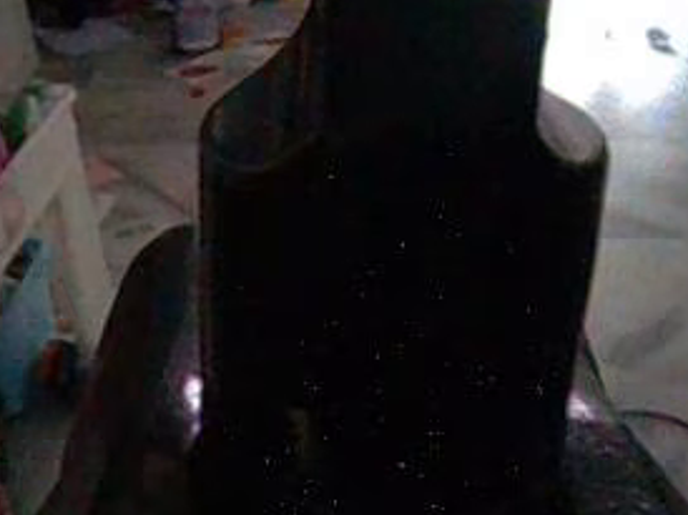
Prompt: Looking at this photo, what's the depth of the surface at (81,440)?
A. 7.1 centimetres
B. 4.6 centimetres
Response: A

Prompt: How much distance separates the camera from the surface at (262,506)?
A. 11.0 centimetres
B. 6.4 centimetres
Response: B

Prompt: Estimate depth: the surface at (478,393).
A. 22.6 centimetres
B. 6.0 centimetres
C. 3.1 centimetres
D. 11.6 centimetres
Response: B

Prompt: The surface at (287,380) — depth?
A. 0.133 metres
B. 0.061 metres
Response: B

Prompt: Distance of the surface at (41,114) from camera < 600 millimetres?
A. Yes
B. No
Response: B

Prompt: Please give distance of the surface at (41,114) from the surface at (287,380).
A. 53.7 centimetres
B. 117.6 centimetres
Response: B

